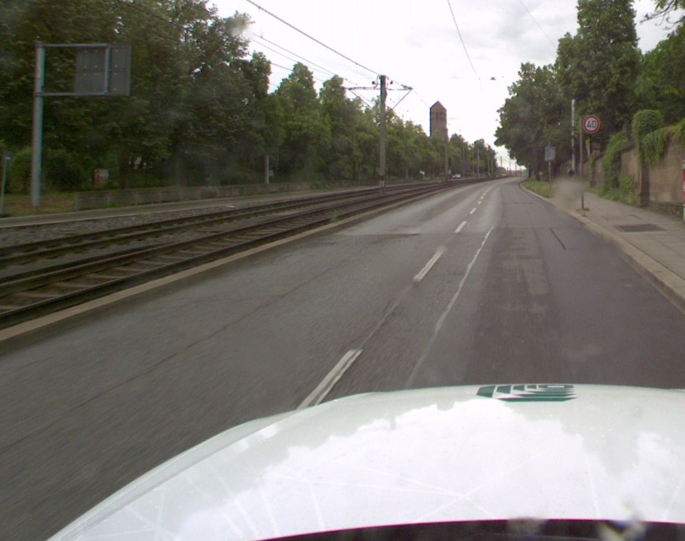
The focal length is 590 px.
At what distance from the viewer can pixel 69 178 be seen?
41539 mm

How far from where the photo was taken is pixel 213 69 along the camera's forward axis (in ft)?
152

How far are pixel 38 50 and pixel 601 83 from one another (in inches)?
1230

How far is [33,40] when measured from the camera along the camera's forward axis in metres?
30.7

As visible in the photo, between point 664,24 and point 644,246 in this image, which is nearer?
point 644,246

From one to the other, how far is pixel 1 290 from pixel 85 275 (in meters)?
1.40

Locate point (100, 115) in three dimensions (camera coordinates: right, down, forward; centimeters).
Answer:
(-1237, -852, 3612)

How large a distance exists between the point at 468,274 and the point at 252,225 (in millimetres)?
10095

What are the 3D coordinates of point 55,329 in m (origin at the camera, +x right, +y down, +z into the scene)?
(-2.61, 0.48, 7.02)

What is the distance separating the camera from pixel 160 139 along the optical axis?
125 feet

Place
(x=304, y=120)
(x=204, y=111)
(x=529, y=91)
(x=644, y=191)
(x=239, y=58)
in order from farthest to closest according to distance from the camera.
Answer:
(x=529, y=91)
(x=304, y=120)
(x=204, y=111)
(x=239, y=58)
(x=644, y=191)

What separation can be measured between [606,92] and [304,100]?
3388 centimetres

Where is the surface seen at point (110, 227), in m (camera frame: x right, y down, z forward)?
(-6.14, -1.37, 19.40)

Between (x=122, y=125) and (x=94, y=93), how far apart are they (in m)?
6.29

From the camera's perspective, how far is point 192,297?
8.36 meters

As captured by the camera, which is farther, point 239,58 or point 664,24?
point 239,58

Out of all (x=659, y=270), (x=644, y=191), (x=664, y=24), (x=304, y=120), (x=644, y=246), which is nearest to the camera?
(x=659, y=270)

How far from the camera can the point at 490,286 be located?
24.0 ft

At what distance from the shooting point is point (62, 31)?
3076cm

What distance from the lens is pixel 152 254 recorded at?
42.9 feet

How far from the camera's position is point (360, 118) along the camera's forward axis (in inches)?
3128

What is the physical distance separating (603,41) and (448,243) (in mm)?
33200

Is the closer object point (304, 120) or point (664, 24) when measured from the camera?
point (664, 24)
